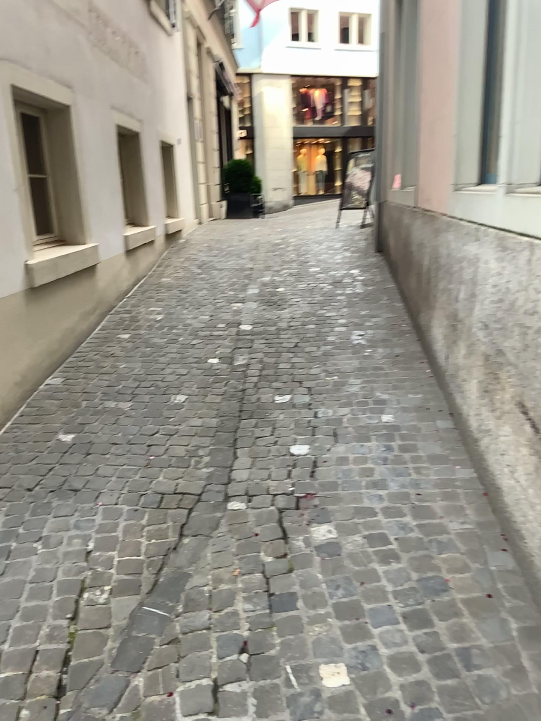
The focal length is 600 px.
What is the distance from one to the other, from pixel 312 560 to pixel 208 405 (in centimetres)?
153

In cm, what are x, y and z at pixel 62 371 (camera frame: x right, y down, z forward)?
(-144, 13, 416)

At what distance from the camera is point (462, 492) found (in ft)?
8.42

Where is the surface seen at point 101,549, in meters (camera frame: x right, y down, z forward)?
(-0.66, 0.78, 2.37)

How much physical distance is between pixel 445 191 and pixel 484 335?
1.49m

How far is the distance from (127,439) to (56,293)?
5.16ft

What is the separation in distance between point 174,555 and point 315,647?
2.41ft

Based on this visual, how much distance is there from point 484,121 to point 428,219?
0.80 m

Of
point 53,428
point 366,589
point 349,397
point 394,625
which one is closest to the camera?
point 394,625

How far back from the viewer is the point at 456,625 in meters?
1.89

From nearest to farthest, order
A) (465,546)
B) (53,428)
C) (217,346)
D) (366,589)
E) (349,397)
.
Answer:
(366,589)
(465,546)
(53,428)
(349,397)
(217,346)

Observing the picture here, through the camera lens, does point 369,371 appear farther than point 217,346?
No

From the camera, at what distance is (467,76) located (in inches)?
131

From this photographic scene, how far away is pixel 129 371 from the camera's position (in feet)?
13.6

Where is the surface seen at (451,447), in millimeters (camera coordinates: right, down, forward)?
(889, 467, 2936)

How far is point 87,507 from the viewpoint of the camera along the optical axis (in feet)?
8.67

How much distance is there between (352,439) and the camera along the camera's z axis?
3100 mm

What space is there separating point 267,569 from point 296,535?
0.72ft

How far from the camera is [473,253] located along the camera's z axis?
2.67 metres

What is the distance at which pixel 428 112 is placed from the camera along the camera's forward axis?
3.95 m

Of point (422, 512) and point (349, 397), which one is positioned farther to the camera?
point (349, 397)

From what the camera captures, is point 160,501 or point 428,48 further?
point 428,48

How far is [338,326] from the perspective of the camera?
16.0 feet
